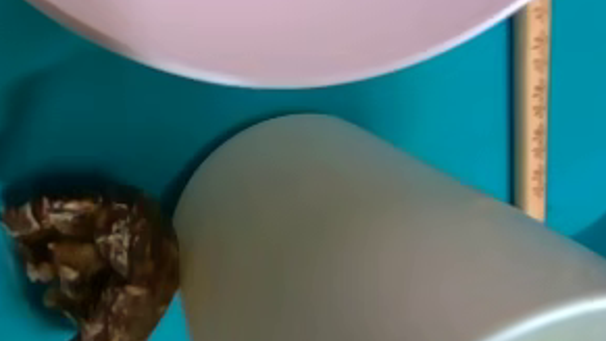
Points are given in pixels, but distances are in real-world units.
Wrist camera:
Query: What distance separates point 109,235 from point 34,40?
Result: I'd say 41 mm.
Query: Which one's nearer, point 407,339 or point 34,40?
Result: The closer one is point 407,339.
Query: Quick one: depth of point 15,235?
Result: Point 15,235 sits about 127 mm away.
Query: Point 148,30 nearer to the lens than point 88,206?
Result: yes
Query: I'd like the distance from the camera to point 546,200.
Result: About 210 mm from the camera.
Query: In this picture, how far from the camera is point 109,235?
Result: Point 109,235 sits about 122 mm away.
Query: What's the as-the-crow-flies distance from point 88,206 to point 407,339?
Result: Around 66 mm.
